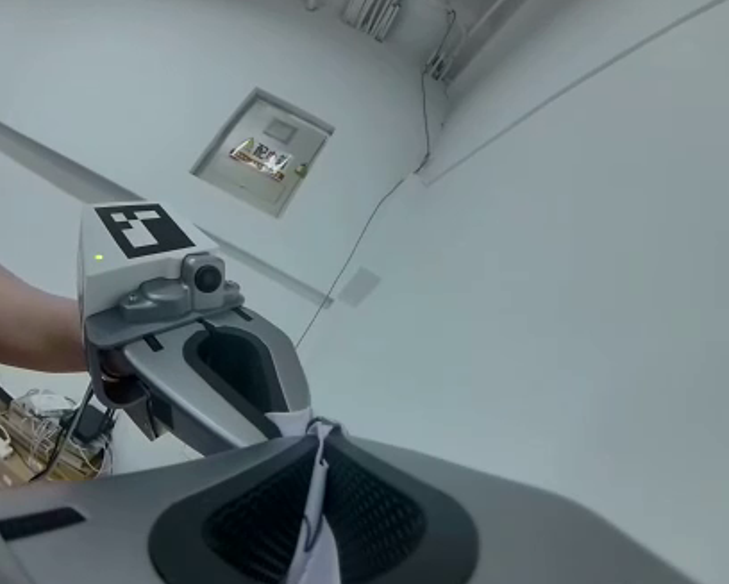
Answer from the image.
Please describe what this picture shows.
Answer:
A tilted view of a white-walled room shows two grey gripping devices meeting at a thin strip of pale material, with a person's arm at the left, a small panel on the wall and a clutter of cables in the lower left.
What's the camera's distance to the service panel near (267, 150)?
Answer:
Approximately 1.18 metres.
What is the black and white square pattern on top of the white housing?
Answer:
It is a fiducial marker.
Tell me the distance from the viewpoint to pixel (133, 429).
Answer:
Approximately 0.94 metres.
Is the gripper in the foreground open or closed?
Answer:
The gripper appears to be closed on a thin piece of pale material.
